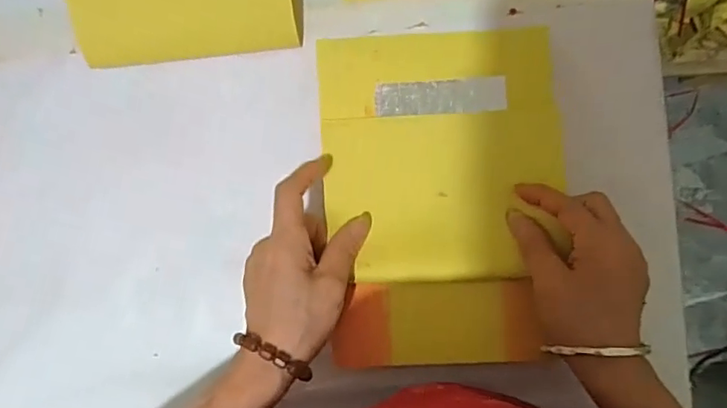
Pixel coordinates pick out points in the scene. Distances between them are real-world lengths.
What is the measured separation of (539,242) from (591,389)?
89 millimetres

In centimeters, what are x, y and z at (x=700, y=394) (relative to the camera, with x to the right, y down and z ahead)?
(64.4, 36.5, 108.3)

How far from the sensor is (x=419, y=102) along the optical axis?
0.396 m

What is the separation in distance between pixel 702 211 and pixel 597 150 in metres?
1.026

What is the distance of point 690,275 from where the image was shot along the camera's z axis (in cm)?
126.5

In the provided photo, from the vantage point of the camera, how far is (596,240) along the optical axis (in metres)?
0.335

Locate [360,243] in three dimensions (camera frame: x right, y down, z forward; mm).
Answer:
(-2, 27, 378)

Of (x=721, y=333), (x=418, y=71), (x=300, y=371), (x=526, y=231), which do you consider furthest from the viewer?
(x=721, y=333)

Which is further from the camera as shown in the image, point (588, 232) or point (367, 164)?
point (367, 164)

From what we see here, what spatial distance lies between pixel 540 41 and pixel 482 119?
0.069 metres

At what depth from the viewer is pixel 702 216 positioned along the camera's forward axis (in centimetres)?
126.2

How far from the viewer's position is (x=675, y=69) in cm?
120.3

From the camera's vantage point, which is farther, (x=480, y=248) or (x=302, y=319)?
(x=480, y=248)

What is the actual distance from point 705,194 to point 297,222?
1.201 metres

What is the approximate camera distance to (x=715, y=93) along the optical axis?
125.9 cm

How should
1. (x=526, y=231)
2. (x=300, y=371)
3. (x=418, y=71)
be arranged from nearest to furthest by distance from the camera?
(x=300, y=371)
(x=526, y=231)
(x=418, y=71)

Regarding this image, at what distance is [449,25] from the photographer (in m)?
0.428

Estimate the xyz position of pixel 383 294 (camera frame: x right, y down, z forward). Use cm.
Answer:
(1.3, 6.2, 38.5)

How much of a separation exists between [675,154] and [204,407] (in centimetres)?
129.9

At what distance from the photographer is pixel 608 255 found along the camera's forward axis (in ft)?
1.081

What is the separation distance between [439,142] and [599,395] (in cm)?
18.6

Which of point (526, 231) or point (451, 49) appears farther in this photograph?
point (451, 49)

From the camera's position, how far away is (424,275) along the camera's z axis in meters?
0.377
